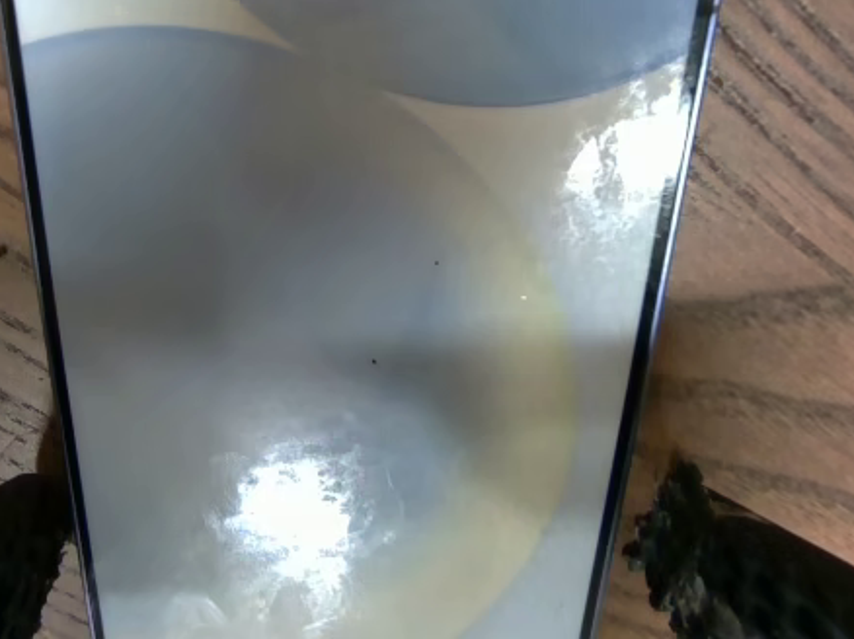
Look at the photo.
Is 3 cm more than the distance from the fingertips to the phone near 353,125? No
